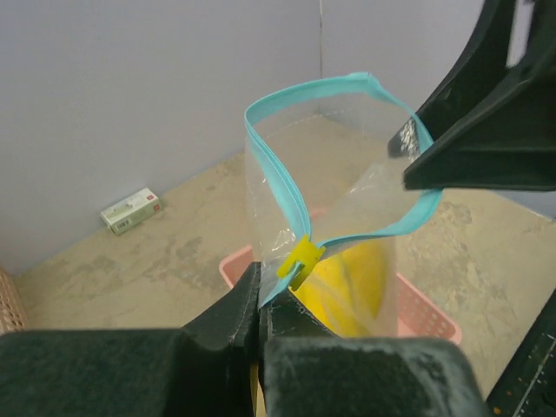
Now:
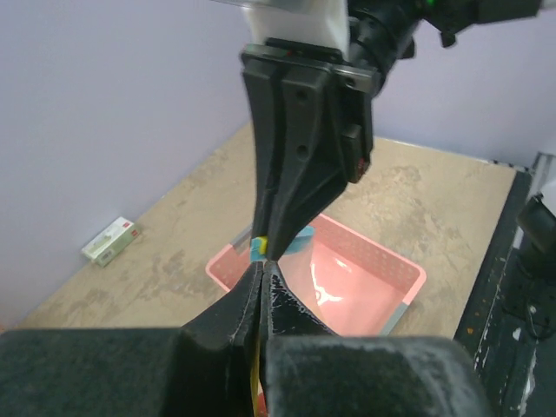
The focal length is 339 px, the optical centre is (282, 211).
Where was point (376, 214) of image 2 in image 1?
[414, 249]
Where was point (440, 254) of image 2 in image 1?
[477, 312]
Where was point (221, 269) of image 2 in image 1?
[235, 270]
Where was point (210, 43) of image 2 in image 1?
[278, 30]
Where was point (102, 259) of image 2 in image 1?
[118, 227]
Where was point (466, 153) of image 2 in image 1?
[527, 205]
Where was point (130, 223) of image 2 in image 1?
[154, 197]
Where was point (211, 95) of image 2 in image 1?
[266, 84]
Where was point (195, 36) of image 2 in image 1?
[264, 20]
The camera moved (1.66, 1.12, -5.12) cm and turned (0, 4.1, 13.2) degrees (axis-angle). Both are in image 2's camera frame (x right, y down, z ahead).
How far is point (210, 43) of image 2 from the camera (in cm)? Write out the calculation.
In image 1: (278, 30)
Lens distortion: small
Corrected for the turn = (278, 30) rotated by (0, -4.1, -13.2) degrees = (212, 37)
Disparity in y = 37 - 43 = -6 px, too small to triangulate
Depth by eye: about 84.1 cm
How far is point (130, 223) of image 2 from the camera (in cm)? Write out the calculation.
In image 1: (154, 197)
Lens distortion: small
Corrected for the turn = (154, 197) rotated by (0, -4.1, -13.2) degrees = (126, 230)
Disparity in y = 230 - 223 = 7 px, too small to triangulate
Depth by eye: about 75.3 cm
